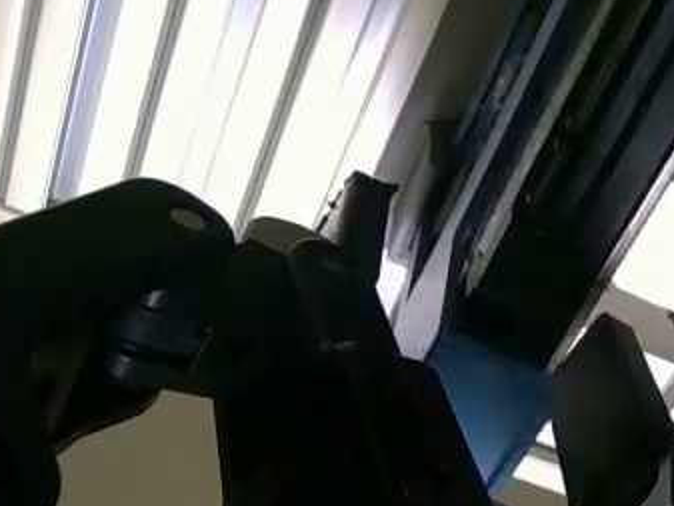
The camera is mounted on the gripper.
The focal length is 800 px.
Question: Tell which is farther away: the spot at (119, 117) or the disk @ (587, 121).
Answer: The spot at (119, 117).

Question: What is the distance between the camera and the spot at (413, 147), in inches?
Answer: Around 10.3in.

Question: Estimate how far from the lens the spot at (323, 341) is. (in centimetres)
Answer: Around 9.8cm.

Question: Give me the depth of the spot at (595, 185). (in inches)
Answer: Around 4.1in.

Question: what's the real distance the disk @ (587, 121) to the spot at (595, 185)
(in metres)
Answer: Around 0.009m.

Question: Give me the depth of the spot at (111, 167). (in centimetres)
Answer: Around 28.9cm.

